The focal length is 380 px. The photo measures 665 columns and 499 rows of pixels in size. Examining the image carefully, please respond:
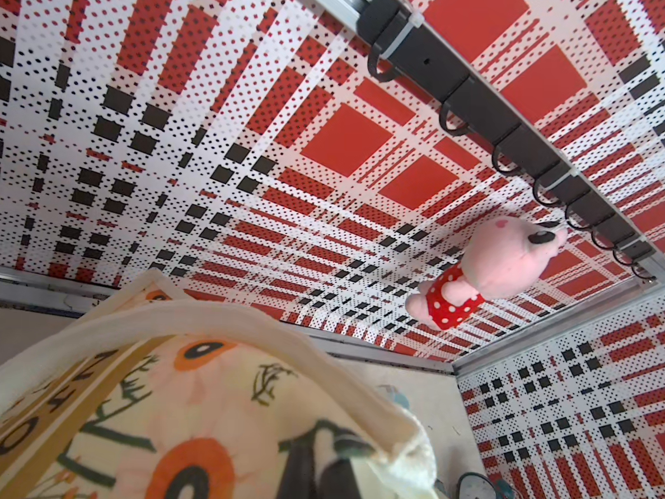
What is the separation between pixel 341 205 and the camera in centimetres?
46.7

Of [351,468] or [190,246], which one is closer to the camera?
[351,468]

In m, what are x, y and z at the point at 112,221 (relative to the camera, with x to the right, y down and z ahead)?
(-0.257, -0.030, 0.427)

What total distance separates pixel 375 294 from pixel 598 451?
0.517 metres

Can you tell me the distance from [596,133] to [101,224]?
0.564m

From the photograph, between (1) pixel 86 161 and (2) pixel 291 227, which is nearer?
(1) pixel 86 161

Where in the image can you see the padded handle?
(179, 320)

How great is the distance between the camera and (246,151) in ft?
1.231

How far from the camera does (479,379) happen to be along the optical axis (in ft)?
3.120

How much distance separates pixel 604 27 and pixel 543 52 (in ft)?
0.151

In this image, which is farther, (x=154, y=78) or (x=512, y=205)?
(x=512, y=205)

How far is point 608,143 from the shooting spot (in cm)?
43.9

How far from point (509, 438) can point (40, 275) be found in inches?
37.12

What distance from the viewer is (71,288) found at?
0.476 meters

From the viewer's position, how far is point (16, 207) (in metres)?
0.385

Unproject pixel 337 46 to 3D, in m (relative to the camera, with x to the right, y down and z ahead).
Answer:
(0.003, -0.151, 0.301)

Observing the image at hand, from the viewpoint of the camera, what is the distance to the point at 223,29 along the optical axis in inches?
10.89

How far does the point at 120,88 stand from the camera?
0.984 ft
